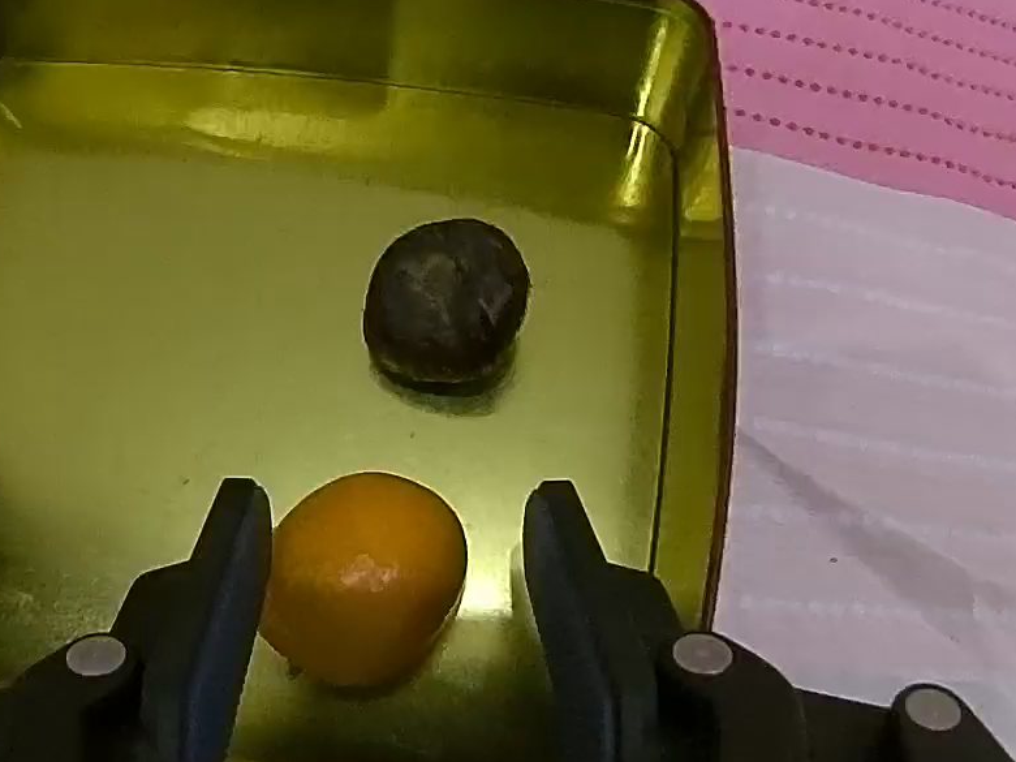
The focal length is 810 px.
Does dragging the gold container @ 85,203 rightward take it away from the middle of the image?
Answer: no
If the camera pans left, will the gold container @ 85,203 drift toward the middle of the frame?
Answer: yes
